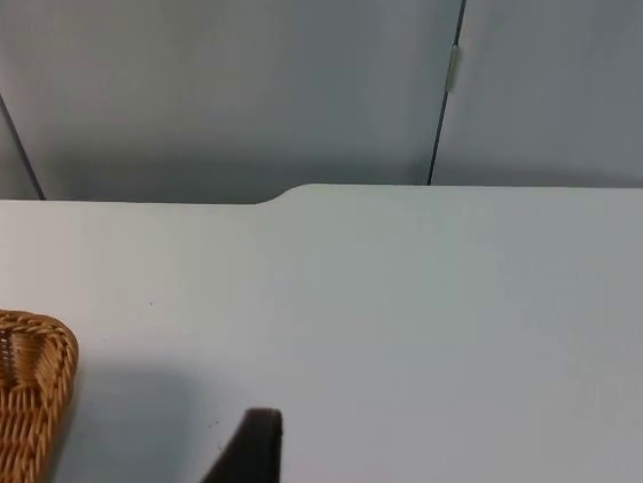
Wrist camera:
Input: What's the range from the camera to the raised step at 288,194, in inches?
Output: 25.9in.
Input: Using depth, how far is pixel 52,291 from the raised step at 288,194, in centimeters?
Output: 22.5cm.
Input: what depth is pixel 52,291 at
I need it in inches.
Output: 22.6in.
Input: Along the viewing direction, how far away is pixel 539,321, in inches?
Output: 21.9in.
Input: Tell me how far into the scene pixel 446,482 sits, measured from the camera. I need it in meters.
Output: 0.461m.
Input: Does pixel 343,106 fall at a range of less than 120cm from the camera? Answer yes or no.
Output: Yes.
